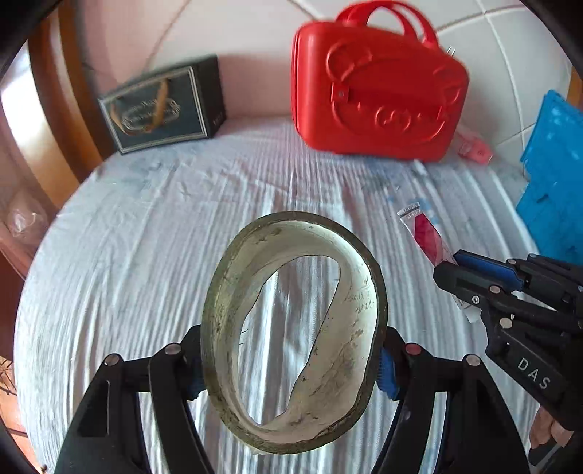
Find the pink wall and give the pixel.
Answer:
(232, 29)

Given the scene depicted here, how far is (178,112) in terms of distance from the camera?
0.345 m

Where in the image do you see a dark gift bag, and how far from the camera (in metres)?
(163, 105), 0.324 metres

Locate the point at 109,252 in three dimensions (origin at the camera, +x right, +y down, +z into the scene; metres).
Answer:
(-0.269, 0.010, 0.251)

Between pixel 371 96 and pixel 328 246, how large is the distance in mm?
274

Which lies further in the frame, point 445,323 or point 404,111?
point 404,111

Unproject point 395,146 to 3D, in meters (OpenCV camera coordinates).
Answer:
(0.172, -0.164, 0.311)

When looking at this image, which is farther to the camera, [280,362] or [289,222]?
[280,362]

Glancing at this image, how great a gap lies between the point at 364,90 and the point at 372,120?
0.050 meters

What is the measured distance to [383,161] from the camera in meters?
0.354

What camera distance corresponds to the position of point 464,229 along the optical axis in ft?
0.880

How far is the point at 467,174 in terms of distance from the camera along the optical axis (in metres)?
0.356

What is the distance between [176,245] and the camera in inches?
10.12

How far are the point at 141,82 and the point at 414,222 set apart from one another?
505 millimetres

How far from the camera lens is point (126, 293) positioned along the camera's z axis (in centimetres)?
21.8

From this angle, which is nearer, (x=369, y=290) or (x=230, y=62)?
(x=369, y=290)

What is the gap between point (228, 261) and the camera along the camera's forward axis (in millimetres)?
98

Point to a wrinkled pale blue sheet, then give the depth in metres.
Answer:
(145, 255), 0.249 metres

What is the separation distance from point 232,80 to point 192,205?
336 mm

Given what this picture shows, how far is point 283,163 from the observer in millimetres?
347
